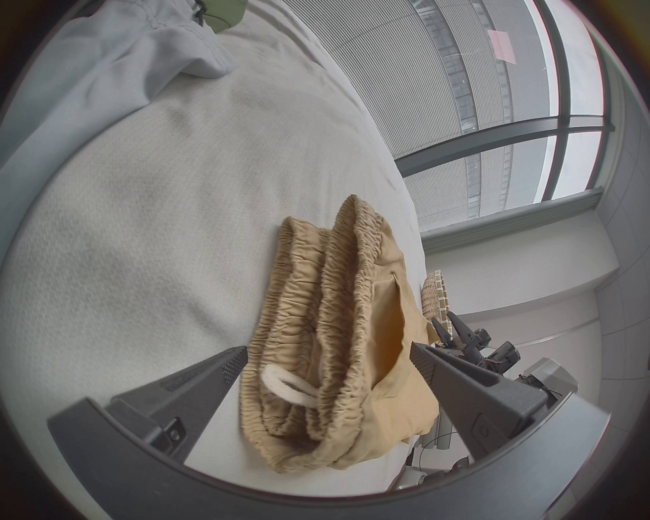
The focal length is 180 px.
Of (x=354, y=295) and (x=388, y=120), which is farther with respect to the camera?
(x=388, y=120)

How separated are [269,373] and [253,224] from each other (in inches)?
3.08

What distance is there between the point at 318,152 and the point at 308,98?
0.102 metres

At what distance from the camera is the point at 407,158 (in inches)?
44.96

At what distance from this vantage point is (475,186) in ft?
3.746

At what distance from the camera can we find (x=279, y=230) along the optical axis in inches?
4.33

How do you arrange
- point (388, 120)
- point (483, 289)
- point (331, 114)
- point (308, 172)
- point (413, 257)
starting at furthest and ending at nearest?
point (483, 289) → point (388, 120) → point (413, 257) → point (331, 114) → point (308, 172)

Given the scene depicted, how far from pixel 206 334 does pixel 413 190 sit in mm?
1605

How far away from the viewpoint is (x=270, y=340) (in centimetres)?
7.9

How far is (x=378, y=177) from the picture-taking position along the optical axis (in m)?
0.371

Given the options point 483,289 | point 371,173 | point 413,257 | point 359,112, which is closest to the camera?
point 371,173

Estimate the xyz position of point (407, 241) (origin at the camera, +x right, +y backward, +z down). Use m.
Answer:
(0.265, -0.524, -0.061)

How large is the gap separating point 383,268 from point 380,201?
0.242 m

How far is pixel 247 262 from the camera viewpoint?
8.8 cm

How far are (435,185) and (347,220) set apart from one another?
1552 mm

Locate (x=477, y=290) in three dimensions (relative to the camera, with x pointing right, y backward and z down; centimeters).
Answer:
(156.6, -142.7, 31.2)

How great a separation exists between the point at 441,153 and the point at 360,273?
1.434 meters

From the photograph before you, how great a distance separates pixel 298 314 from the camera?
0.086 m

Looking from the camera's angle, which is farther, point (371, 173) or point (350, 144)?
point (371, 173)

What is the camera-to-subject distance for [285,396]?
6.4 centimetres

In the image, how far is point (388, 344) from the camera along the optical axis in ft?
0.420

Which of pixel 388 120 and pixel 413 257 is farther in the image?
pixel 388 120

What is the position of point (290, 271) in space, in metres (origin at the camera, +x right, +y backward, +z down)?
(-0.018, -0.095, 0.006)
